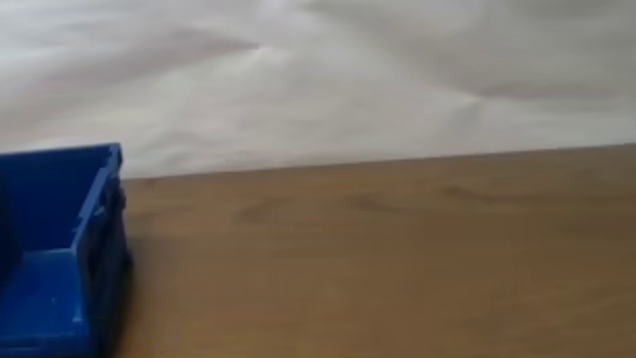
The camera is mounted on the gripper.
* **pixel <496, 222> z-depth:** 52.4 centimetres
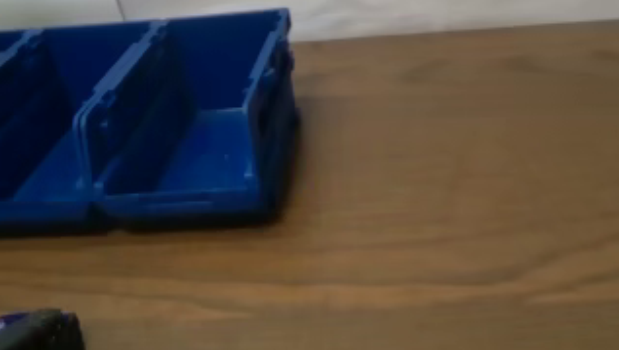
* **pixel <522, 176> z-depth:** 39.7 centimetres
